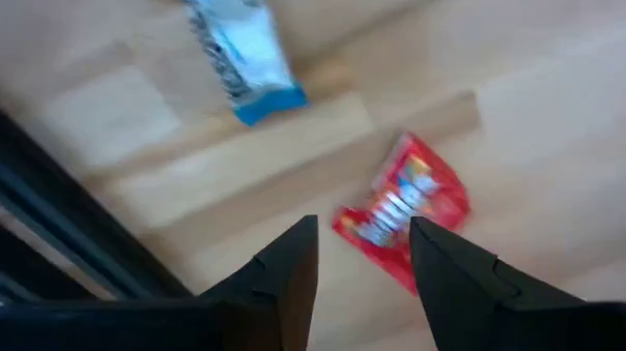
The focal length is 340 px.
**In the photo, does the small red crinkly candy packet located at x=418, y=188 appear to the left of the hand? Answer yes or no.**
no

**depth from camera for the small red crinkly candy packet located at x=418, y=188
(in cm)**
16.8 centimetres

